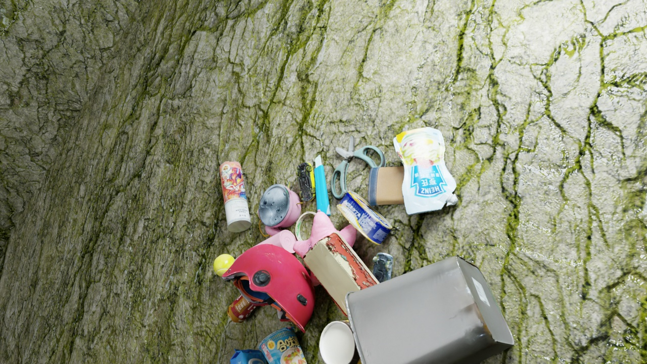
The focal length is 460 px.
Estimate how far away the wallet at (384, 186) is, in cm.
104.1
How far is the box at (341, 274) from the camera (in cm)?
98.8
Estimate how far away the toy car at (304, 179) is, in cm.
123.2
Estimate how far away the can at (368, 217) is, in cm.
105.0
